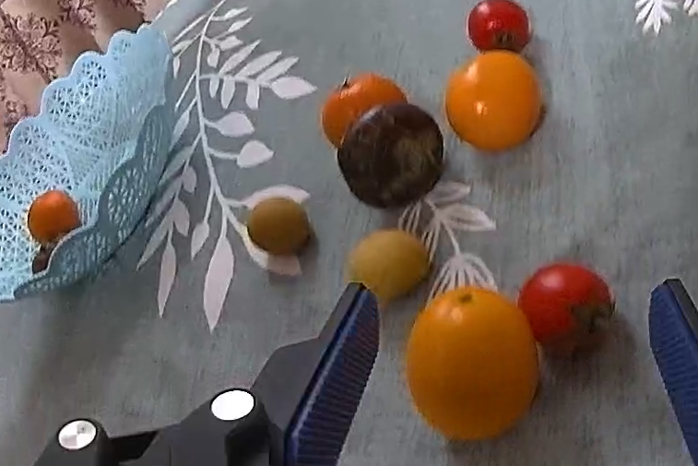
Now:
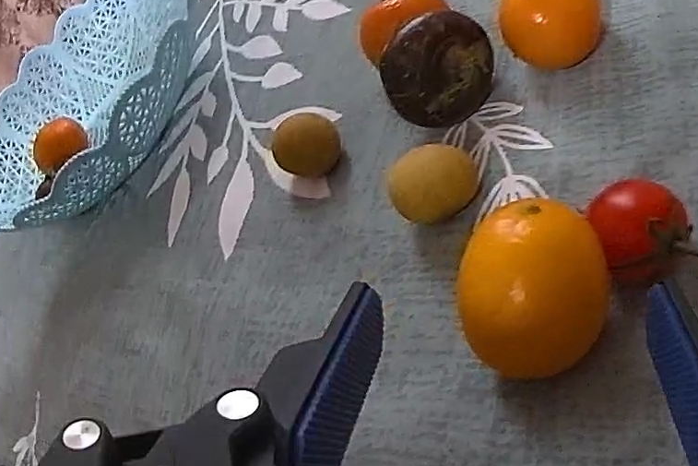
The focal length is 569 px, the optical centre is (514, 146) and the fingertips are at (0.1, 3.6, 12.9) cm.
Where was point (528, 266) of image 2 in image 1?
[461, 348]
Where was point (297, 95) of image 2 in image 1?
[269, 174]
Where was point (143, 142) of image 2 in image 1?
[130, 217]
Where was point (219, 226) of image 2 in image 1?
[204, 300]
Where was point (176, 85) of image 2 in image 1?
[158, 162]
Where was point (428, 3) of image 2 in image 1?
[382, 91]
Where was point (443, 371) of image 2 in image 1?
[402, 431]
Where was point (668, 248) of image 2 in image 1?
[588, 327]
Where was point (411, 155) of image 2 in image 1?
[370, 239]
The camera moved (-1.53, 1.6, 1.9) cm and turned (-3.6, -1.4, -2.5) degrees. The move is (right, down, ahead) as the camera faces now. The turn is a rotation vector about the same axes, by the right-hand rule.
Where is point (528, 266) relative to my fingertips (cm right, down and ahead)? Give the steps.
Match in image 1: (461, 348)
Lens distortion: small
Without the rotation = (461, 348) rotated by (3.6, 1.4, 2.5) degrees = (468, 306)
Parallax in x = 468 − 528 = -60 px
Pixels from centre = 468 − 514 = -46 px
Depth = (focal length × move right − pixels from centre × move ahead) / parallax = (569 × (-1.53) − (-46) × 1.9) / (-60) = (-870.57 − (-87.4)) / (-60) = -783.17 / (-60) = 13.1 cm
Right of the camera = (x − centre x) × depth / focal length = (528 − 514) × 13.1 / 569 = 0.3 cm
Down from the camera = (y − centre y) × depth / focal length = (266 − 146) × 13.1 / 569 = 2.8 cm
From the fingertips = (right, down, depth) − fingertips = (0.3, 2.8, 13.1) − (0.1, 3.6, 12.9) = (0.2, -0.8, 0.2) cm
Would the fingertips close on that exact spot? yes
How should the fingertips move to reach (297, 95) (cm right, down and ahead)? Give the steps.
Match in image 1: (269, 174)
Lens distortion: too large to triangulate
Estimated depth ≈ 25.6 cm
Right of the camera ≈ -10.3 cm
Down from the camera ≈ -2.4 cm
From the fingertips = (right, down, depth) − fingertips = (-10.3, -2.4, 25.6) − (0.1, 3.6, 12.9) = (-10.4, -6.0, 12.7) cm
Would the fingertips close on that exact spot? no
